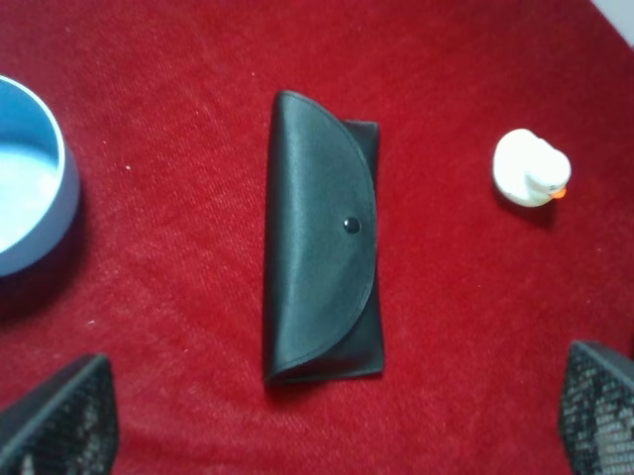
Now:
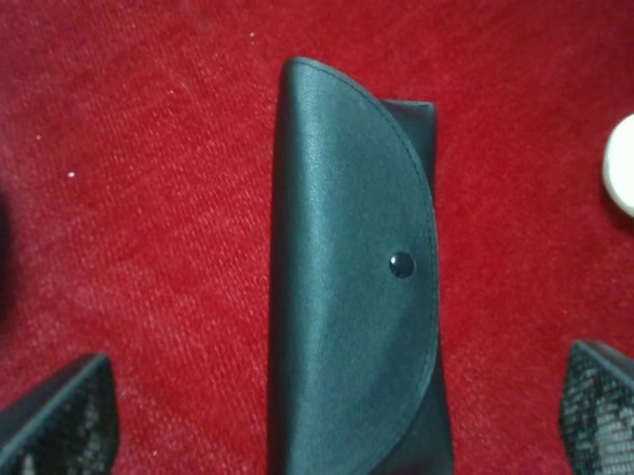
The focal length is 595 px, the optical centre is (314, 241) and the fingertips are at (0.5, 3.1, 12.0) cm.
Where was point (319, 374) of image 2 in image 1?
[296, 290]
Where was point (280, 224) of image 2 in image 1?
[272, 198]
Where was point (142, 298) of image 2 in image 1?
[176, 250]
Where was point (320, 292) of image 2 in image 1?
[298, 240]
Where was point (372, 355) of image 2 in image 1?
[331, 281]
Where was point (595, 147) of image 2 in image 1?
[489, 155]
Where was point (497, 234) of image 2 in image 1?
[420, 212]
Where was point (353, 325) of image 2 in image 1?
[319, 261]
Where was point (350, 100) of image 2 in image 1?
[319, 119]
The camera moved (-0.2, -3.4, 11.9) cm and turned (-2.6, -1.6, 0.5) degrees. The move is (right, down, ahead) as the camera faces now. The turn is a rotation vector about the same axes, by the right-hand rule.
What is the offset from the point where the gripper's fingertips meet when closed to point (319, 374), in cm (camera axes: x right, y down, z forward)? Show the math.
Match in image 1: (296, 290)
Lens distortion: small
With the camera's turn undone = (296, 290) rotated by (2.6, 1.6, -0.5) degrees = (313, 263)
Shift in y = 263 - 374 = -111 px
Pixels from centre = 263 - 241 = 22 px
Depth = (focal length × move down - pixels from centre × move ahead) / shift = (595 × (-3.4) - 22 × 11.9) / (-111) = (-2023 - 261.8) / (-111) = -2284.8 / (-111) = 20.6 cm
Right of the camera = (x - centre x) × depth / focal length = (319 - 314) × 20.6 / 595 = 0.2 cm
Down from the camera = (y - centre y) × depth / focal length = (374 - 241) × 20.6 / 595 = 4.6 cm
From the fingertips = (right, down, depth) - fingertips = (0.2, 4.6, 20.6) - (0.5, 3.1, 12.0) = (-0.3, 1.5, 8.6) cm
Between the fingers? no
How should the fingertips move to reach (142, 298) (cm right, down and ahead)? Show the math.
Match in image 1: (176, 250)
Lens distortion: small
With the camera's turn undone = (176, 250) rotated by (2.6, 1.6, -0.5) degrees = (193, 224)
Shift in y = 224 - 298 = -74 px
Pixels from centre = 224 - 241 = -17 px
Depth = (focal length × move down - pixels from centre × move ahead) / shift = (595 × (-3.4) - (-17) × 11.9) / (-74) = (-2023 - (-202.3)) / (-74) = -1820.7 / (-74) = 24.6 cm
Right of the camera = (x - centre x) × depth / focal length = (142 - 314) × 24.6 / 595 = -7.1 cm
Down from the camera = (y - centre y) × depth / focal length = (298 - 241) × 24.6 / 595 = 2.4 cm
From the fingertips = (right, down, depth) - fingertips = (-7.1, 2.4, 24.6) - (0.5, 3.1, 12.0) = (-7.6, -0.7, 12.6) cm
Between the fingers? no
